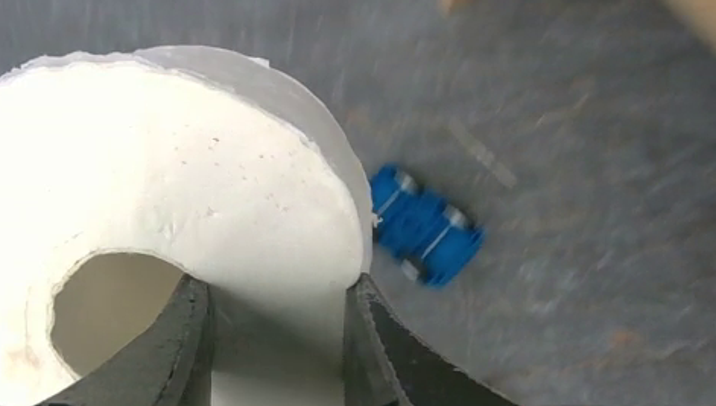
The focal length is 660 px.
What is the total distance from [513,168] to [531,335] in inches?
5.01

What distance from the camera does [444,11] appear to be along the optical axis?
0.555 metres

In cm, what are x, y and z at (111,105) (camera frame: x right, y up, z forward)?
(-4.6, 1.8, 11.8)

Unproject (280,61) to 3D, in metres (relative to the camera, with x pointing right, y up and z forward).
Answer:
(-0.066, 0.118, 0.547)

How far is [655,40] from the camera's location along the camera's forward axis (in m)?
0.545

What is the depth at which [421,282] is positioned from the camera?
46.2cm

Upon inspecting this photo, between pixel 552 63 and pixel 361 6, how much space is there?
0.162 m

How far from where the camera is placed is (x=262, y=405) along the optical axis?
139 millimetres

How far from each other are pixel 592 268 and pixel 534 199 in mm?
65

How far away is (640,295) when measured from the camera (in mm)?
496

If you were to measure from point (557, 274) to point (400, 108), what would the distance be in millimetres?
174

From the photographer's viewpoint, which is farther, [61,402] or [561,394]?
[561,394]

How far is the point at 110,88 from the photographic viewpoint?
11.7cm

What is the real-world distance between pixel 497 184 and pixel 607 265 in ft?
0.321

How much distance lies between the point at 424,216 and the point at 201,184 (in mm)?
368

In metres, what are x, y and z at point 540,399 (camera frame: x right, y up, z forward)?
(0.129, -0.140, 0.480)

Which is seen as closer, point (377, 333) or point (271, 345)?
point (377, 333)

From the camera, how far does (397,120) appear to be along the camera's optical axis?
0.533 metres

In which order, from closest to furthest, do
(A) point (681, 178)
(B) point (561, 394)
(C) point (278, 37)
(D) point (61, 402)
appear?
(D) point (61, 402) → (B) point (561, 394) → (A) point (681, 178) → (C) point (278, 37)

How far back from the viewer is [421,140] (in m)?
0.528

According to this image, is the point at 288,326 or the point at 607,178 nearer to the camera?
the point at 288,326

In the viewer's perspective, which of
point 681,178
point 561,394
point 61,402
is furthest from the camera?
point 681,178

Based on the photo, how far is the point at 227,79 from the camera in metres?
0.126
